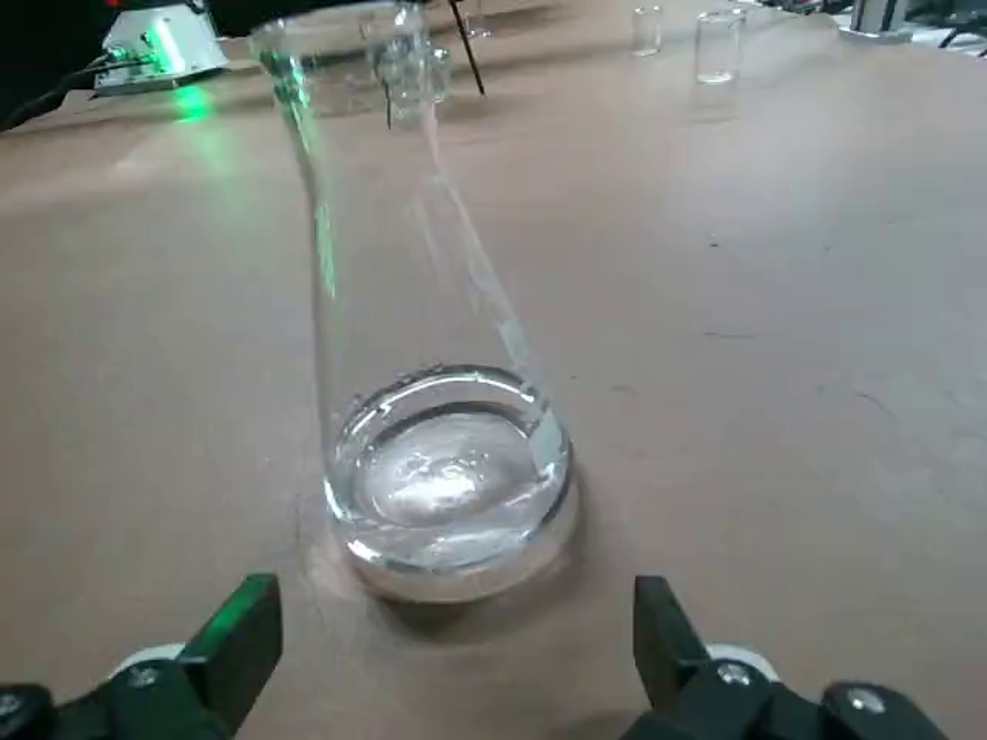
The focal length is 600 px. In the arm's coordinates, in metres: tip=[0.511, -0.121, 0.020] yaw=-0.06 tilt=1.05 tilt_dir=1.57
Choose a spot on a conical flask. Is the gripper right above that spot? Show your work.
Conical flask: at (424, 401)
Going straight down, the gripper lands at: (474, 625)
Gap right in the image ~ -0.020 m
Gap up in the image ~ 0.090 m
Image right, in the arm's axes = (cos(yaw), sin(yaw)) = (cos(-0.06), sin(-0.06)) = (0.998, -0.060)
Image up, in the arm's axes = (-sin(yaw), cos(yaw)) = (0.060, 0.998)
Move = gap right * image right + gap up * image up = -0.020 * (0.998, -0.060) + 0.090 * (0.060, 0.998) = (-0.015, 0.091) m
New position = tip + move = (0.511, -0.121) + (-0.015, 0.091) = (0.496, -0.030) m
Length of the move = sqrt((-0.015)**2 + 0.091**2) = 0.092 m
Lined up (within 0.02 m)? 0.092 >= 0.02, so no
